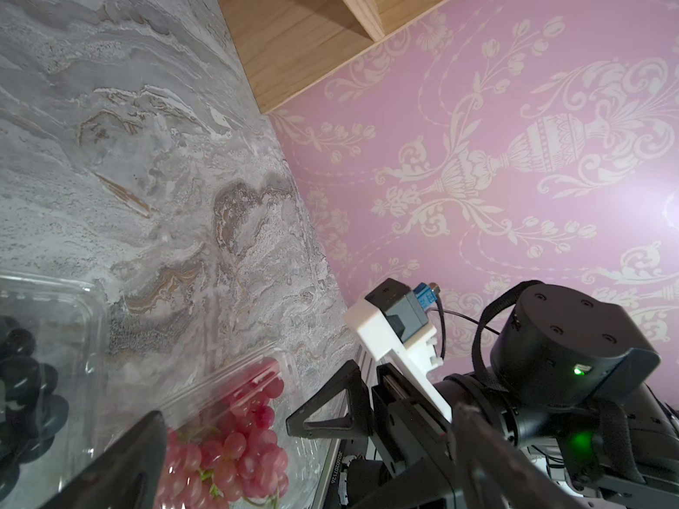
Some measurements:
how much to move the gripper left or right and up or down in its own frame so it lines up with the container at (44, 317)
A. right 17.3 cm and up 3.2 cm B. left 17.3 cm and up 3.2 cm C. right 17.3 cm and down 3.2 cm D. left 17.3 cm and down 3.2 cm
D. left 17.3 cm and down 3.2 cm
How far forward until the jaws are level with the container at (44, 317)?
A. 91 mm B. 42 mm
A. 91 mm
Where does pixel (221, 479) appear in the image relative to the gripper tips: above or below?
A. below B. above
A. below
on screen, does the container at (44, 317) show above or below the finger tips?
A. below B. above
B. above
